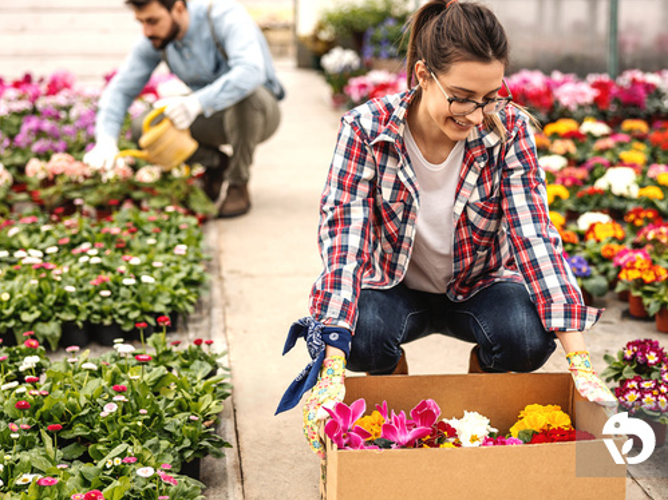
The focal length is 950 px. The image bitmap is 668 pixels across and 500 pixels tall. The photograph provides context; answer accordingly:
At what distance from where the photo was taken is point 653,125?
7.18m

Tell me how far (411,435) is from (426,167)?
2.37 ft

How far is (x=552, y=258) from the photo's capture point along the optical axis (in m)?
2.30

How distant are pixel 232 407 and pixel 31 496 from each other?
0.93 meters

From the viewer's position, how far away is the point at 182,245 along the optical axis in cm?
393

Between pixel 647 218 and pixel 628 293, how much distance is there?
75 cm

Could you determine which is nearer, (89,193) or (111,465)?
(111,465)

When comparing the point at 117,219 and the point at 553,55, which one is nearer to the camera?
the point at 117,219

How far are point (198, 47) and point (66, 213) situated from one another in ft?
3.53

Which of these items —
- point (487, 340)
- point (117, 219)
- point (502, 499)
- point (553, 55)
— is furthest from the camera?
point (553, 55)

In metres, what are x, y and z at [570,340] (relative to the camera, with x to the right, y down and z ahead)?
(0.55, 0.21, 2.21)

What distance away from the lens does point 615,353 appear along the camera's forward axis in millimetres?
3263

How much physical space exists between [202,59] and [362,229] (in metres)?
2.66

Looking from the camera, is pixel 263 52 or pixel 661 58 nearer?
pixel 263 52

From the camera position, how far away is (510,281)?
249 cm

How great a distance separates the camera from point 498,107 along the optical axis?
2.33 metres

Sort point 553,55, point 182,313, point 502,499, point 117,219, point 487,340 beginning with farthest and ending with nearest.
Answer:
point 553,55 > point 117,219 > point 182,313 > point 487,340 > point 502,499

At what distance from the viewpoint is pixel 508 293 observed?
243 cm

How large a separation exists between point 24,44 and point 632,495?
6647 mm

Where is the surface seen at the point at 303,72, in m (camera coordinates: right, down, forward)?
(-0.43, -2.47, 13.25)

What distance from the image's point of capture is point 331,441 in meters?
1.98

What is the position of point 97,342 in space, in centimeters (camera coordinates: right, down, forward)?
(-84, 33, 340)

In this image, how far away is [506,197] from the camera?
7.81 feet
